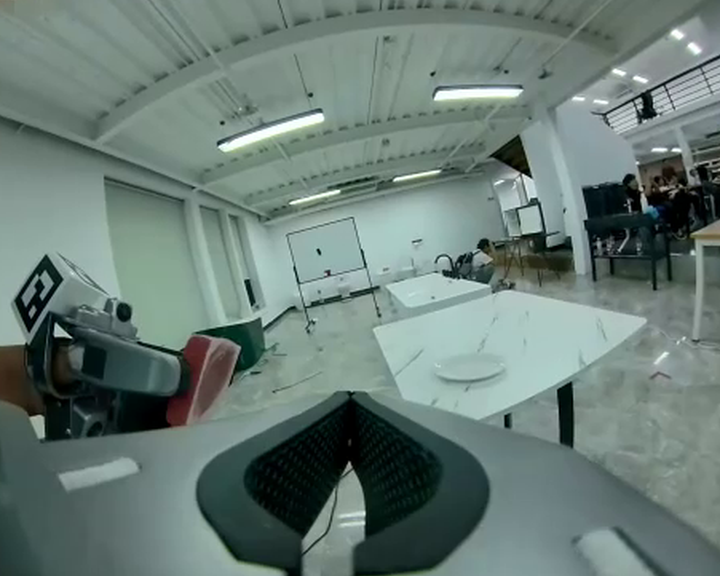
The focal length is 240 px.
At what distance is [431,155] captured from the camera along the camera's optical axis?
4.650 meters

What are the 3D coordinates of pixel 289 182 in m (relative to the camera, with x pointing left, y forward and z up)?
(1.472, 4.670, 2.199)

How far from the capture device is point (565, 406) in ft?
1.993

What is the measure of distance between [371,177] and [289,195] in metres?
1.750

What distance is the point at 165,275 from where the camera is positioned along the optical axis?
2.706 m

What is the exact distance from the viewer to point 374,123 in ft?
10.611

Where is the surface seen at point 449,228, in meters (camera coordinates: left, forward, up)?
(-1.945, 4.972, 1.272)

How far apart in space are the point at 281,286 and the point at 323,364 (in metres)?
2.823

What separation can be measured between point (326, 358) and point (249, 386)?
959 millimetres

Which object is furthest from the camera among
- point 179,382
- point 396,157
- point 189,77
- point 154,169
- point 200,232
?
point 396,157

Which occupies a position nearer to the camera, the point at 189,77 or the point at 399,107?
the point at 189,77

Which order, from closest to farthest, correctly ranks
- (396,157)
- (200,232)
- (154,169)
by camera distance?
(154,169) → (200,232) → (396,157)

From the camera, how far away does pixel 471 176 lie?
15.858 ft

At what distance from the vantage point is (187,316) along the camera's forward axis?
301.5 cm

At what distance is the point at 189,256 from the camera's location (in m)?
3.325

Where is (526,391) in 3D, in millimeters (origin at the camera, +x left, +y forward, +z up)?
(-343, 426, -218)

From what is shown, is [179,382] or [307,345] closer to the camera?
[179,382]

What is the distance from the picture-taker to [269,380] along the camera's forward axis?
2.589 meters

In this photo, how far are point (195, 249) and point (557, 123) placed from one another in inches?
246.29

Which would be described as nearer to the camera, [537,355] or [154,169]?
[537,355]

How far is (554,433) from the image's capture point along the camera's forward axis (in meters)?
0.961

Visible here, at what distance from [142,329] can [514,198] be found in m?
7.227

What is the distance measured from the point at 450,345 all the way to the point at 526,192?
19.710ft
